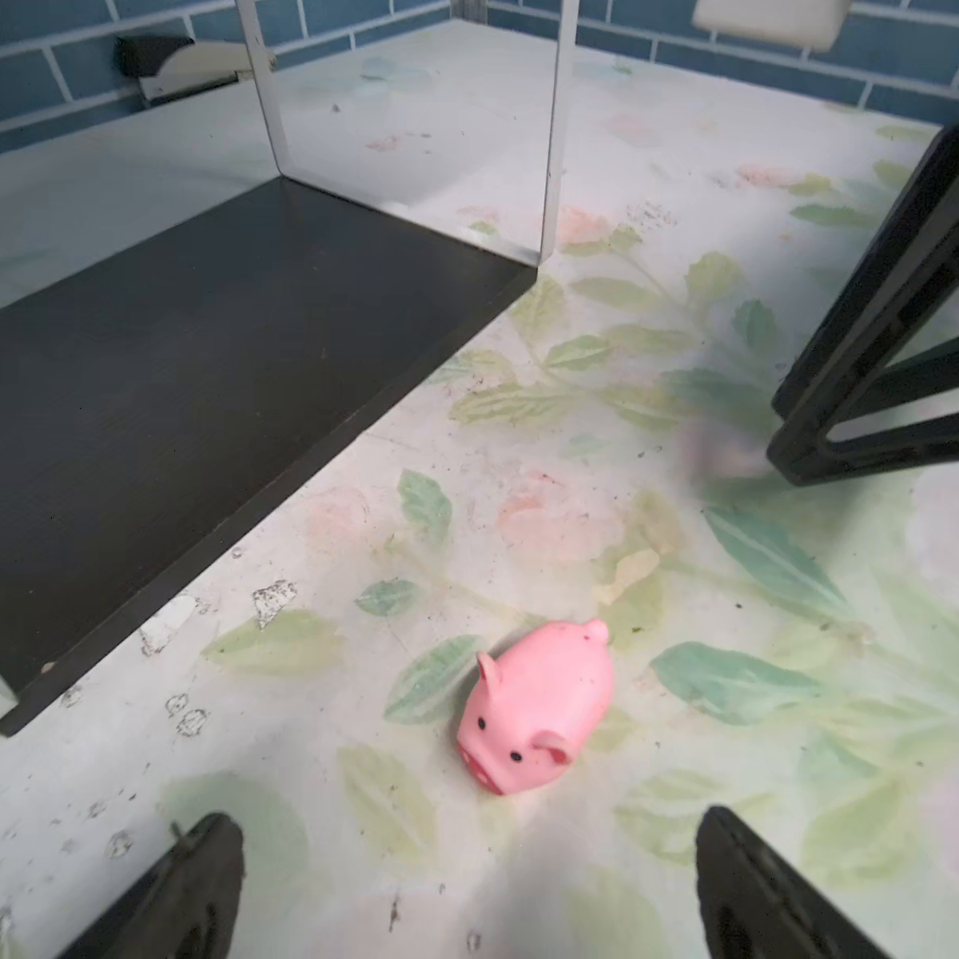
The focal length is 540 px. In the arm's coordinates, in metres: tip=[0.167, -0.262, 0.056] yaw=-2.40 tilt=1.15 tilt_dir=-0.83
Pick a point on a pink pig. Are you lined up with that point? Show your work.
Pink pig: at (539, 701)
Where the gripper would land if it went straight down: (464, 866)
Gap right in the image ≈ 0.020 m
Gap up in the image ≈ 0.032 m
Image right, in the arm's axes = (cos(yaw), sin(yaw)) = (cos(-2.40), sin(-2.40)) = (-0.737, -0.675)
Image up, in the arm's axes = (-sin(yaw), cos(yaw)) = (0.675, -0.737)
Move = gap right · image right + gap up · image up = 0.020 · (-0.737, -0.675) + 0.032 · (0.675, -0.737) = (0.007, -0.037) m
New position = tip + move = (0.167, -0.262) + (0.007, -0.037) = (0.174, -0.299) m
Length of the move = √(0.007² + (-0.037)²) = 0.038 m
Lined up (within 0.02 m)? 0.038 ≥ 0.02, so no
